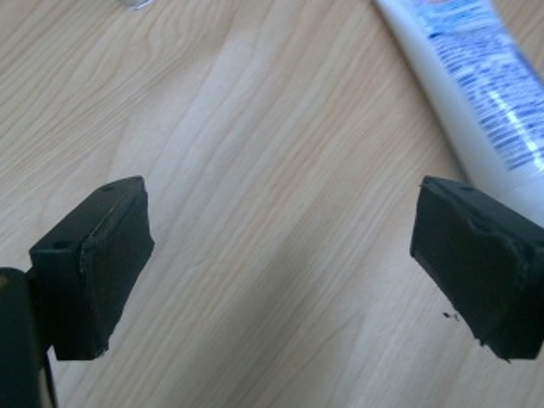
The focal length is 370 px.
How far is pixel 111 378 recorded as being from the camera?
0.132m

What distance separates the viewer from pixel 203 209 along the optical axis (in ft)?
0.516

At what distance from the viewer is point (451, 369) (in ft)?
0.474

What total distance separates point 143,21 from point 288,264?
146 mm

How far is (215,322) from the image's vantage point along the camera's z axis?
0.143m

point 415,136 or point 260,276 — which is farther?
point 415,136

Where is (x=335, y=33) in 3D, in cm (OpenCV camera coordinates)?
(3.3, -9.0, 19.4)

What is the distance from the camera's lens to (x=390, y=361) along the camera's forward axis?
0.471 feet

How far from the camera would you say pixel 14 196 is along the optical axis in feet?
0.500

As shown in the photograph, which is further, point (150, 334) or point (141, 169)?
point (141, 169)

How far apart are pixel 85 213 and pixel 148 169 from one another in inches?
3.36

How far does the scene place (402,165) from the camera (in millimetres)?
171

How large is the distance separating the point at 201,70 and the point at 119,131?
0.050m

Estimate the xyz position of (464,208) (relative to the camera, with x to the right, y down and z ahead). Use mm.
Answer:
(43, 1, 85)

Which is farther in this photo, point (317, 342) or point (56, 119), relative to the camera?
point (56, 119)

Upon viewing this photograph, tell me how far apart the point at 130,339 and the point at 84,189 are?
6.7cm

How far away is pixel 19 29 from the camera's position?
0.593 feet

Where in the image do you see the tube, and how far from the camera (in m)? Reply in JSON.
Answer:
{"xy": [490, 102], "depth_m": 0.151}
